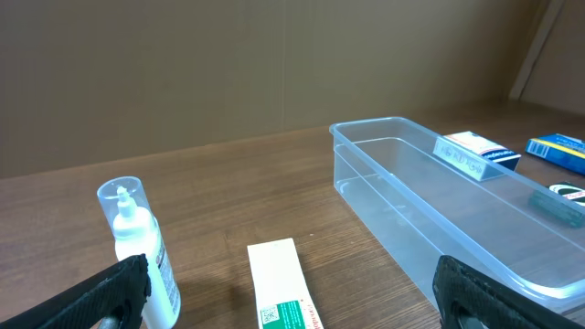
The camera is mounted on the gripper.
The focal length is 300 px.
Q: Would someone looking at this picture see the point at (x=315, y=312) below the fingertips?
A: Yes.
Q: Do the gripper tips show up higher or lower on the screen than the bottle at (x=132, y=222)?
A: The gripper tips are lower in the frame.
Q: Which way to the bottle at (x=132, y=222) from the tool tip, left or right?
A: In the photo, the bottle at (x=132, y=222) is found to the left of the gripper.
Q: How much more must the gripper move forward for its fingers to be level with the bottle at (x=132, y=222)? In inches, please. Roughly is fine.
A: The fingertips would come level with the bottle at (x=132, y=222) after a forward move of 4 in.
